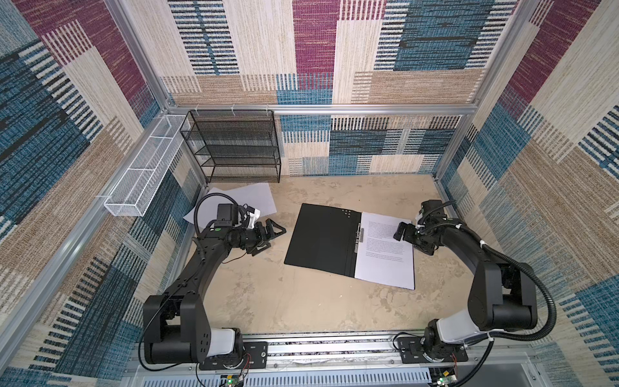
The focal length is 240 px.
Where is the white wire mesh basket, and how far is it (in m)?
(133, 196), 0.712 m
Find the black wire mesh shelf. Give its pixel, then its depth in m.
(229, 150), 1.138 m
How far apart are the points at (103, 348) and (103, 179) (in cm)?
45.8
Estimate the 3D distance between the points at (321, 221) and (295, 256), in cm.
20.2
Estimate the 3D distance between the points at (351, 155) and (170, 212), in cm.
83.3
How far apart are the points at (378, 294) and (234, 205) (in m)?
0.581
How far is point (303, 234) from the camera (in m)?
1.021
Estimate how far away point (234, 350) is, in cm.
65.0
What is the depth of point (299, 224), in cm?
105.6
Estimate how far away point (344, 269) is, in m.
0.922
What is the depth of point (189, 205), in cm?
113.7
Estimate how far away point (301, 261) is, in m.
0.947
